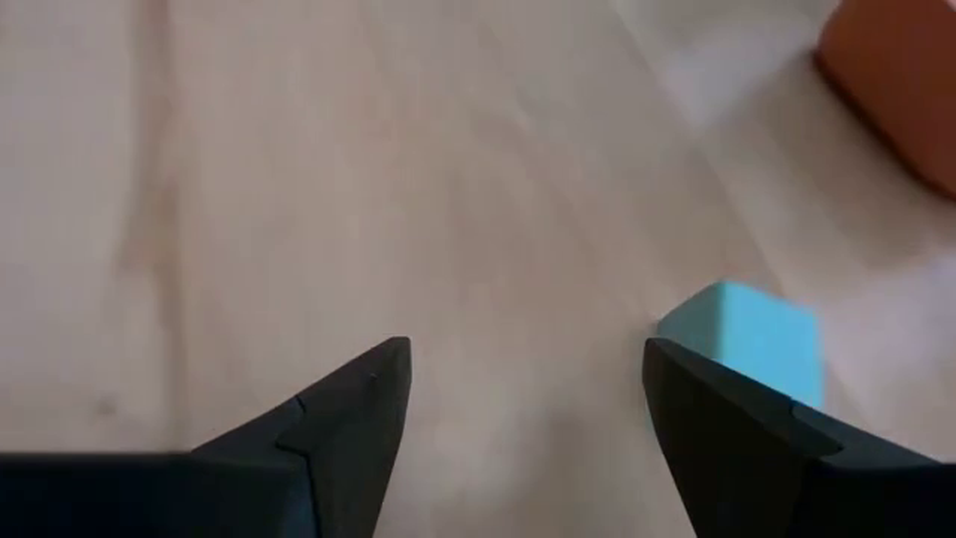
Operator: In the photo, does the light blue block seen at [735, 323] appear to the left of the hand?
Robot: no
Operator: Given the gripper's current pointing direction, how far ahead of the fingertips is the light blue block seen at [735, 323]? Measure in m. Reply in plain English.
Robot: The gripper's remaining advance to be level with the light blue block seen at [735, 323] is 0.013 meters.
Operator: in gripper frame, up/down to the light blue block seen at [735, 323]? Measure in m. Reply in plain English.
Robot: According to the wrist camera, the light blue block seen at [735, 323] sits relative to the claw's center line at 0.001 meters up.
